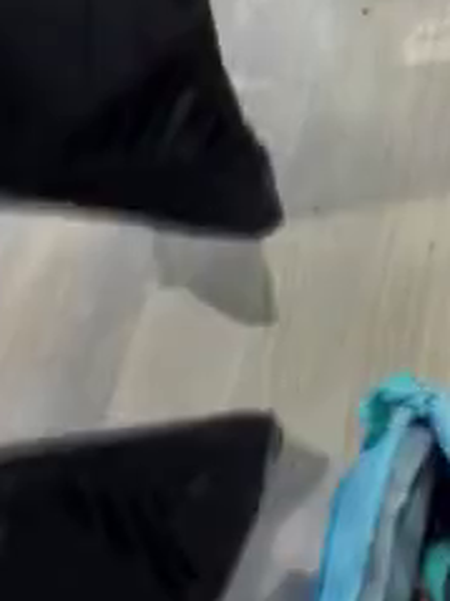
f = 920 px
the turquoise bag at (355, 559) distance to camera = 0.230 m
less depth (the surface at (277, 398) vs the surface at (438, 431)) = The surface at (438, 431)
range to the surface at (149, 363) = 0.364 m
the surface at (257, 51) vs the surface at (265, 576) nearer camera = The surface at (265, 576)
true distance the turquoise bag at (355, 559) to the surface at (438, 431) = 0.043 m
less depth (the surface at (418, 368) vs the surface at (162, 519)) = The surface at (162, 519)
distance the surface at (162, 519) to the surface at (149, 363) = 0.220 m
